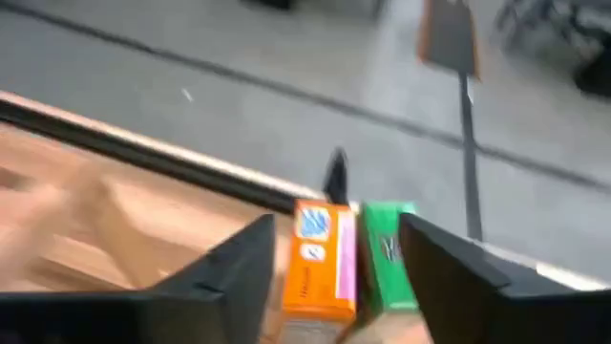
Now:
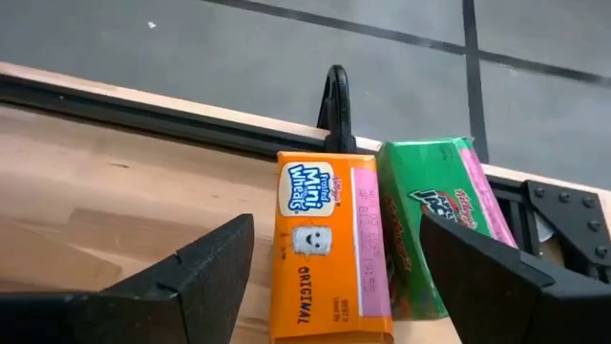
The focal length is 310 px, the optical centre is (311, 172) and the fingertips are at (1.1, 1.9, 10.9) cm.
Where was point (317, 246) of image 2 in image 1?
[315, 256]
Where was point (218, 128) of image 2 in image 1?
[244, 184]
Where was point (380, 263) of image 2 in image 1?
[352, 270]
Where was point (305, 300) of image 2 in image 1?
[305, 285]
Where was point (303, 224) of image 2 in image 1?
[308, 243]
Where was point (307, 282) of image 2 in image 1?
[307, 275]
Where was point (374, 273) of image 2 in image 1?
[348, 275]
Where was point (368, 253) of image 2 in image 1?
[345, 263]
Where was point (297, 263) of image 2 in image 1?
[302, 264]
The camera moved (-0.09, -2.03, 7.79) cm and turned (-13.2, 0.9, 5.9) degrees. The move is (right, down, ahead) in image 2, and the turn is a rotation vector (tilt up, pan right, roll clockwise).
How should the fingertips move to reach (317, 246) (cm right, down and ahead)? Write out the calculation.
Same point in image 1: (315, 256)
Lens distortion: small
Without the rotation = (315, 256) rotated by (13.2, -0.9, -5.9) degrees = (315, 182)
Shift in y = 182 − 246 = -64 px
Pixels from centre = 182 − 172 = 10 px
Depth = (focal length × move down − pixels from centre × move ahead) / shift = (310 × (-2.03) − 10 × 7.79) / (-64) = (-629.3 − 77.9) / (-64) = -707.2 / (-64) = 11.1 cm
Right of the camera = (x − centre x) × depth / focal length = (317 − 311) × 11.1 / 310 = 0.2 cm
Down from the camera = (y − centre y) × depth / focal length = (246 − 172) × 11.1 / 310 = 2.6 cm
Offset = (right, down, depth) − fingertips = (0.2, 2.6, 11.1) − (1.1, 1.9, 10.9) = (-0.9, 0.7, 0.2) cm
Between the fingers? yes
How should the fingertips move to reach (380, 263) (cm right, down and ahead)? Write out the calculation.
Same point in image 1: (352, 270)
Lens distortion: small
Without the rotation = (352, 270) rotated by (13.2, -0.9, -5.9) degrees = (351, 191)
Shift in y = 191 − 263 = -72 px
Pixels from centre = 191 − 172 = 19 px
Depth = (focal length × move down − pixels from centre × move ahead) / shift = (310 × (-2.03) − 19 × 7.79) / (-72) = (-629.3 − 148.01) / (-72) = -777.31 / (-72) = 10.8 cm
Right of the camera = (x − centre x) × depth / focal length = (380 − 311) × 10.8 / 310 = 2.4 cm
Down from the camera = (y − centre y) × depth / focal length = (263 − 172) × 10.8 / 310 = 3.2 cm
Offset = (right, down, depth) − fingertips = (2.4, 3.2, 10.8) − (1.1, 1.9, 10.9) = (1.3, 1.3, -0.1) cm
Between the fingers? maybe
